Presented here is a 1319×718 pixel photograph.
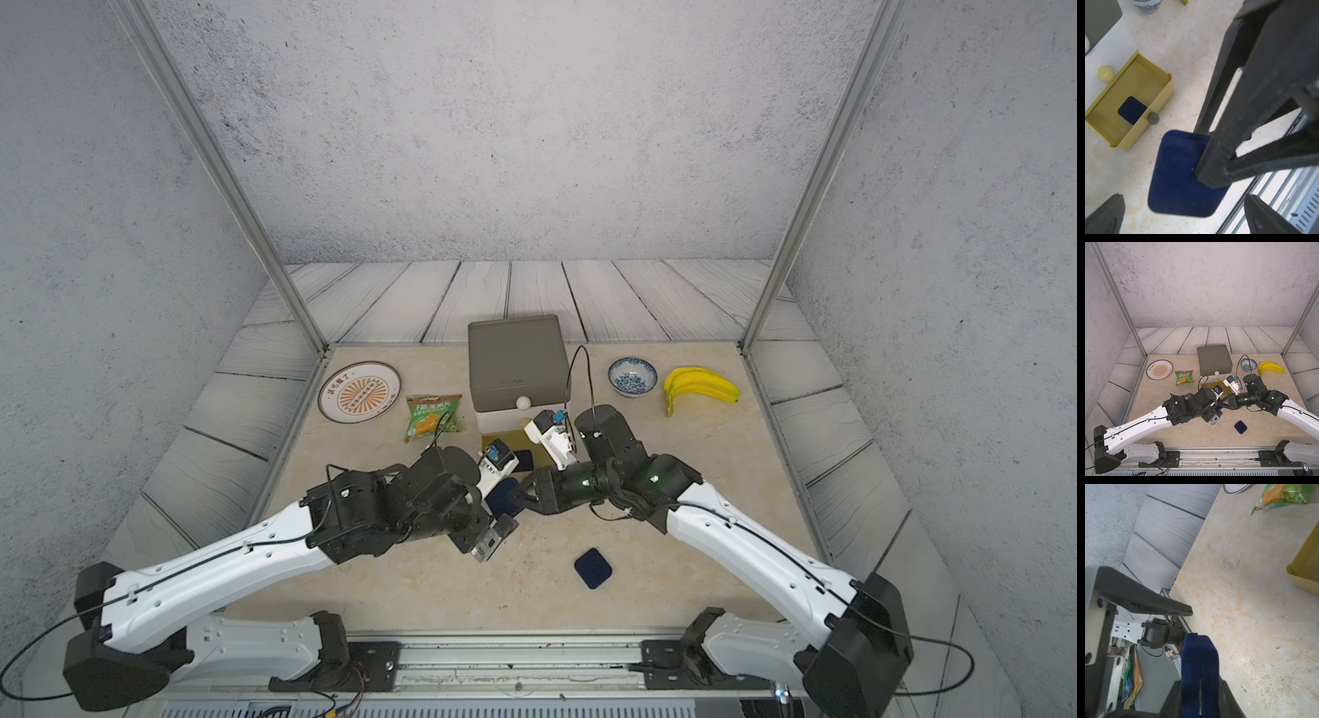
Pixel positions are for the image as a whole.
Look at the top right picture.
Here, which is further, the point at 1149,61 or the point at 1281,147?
the point at 1149,61

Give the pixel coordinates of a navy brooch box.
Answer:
(1174,162)

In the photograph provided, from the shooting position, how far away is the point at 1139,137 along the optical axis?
0.304 m

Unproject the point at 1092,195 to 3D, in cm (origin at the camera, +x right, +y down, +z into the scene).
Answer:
(-25.0, 16.9, 25.3)

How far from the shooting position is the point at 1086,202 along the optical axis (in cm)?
24.8

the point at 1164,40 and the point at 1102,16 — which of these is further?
the point at 1164,40

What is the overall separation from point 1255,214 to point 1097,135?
362mm

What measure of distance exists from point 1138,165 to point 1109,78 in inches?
7.43

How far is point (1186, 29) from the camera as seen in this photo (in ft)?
1.347

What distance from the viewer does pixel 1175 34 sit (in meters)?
0.400

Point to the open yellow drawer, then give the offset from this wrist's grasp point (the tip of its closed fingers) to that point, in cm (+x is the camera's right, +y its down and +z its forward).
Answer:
(1142, 130), offset (-12.8, -2.5, 20.5)

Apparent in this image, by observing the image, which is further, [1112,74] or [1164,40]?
[1164,40]

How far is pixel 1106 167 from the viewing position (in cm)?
27.3

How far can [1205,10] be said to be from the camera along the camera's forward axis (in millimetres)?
438

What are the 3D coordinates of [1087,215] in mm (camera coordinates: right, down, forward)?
(-254, 205, 242)

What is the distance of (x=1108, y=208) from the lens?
6.5 centimetres

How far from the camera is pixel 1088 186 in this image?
25.6 centimetres

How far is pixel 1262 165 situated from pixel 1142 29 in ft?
1.550
